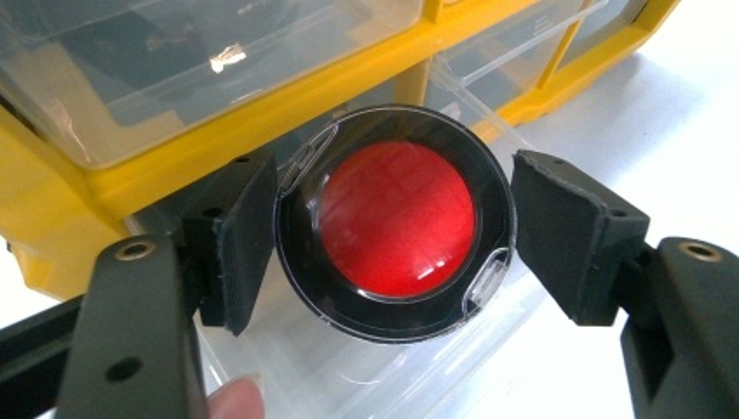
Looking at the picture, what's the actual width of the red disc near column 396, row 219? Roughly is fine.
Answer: 4 cm
